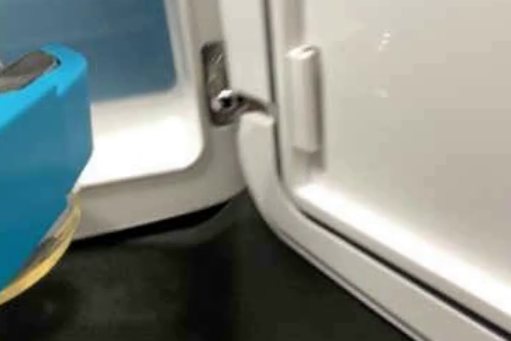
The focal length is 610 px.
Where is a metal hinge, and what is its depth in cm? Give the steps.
Location: (227, 103)
Opposite edges: (214, 43), (239, 114)
Size in the image = sqrt((239 - 214)**2 + (114 - 43)**2) = 75 px
Physical size ~ 2.9 cm
Depth = focal length * physical size / size in the image = 610 * 2.9 / 75 = 23.6 cm
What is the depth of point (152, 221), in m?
0.259
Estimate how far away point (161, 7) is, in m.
0.299
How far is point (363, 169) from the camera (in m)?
0.181
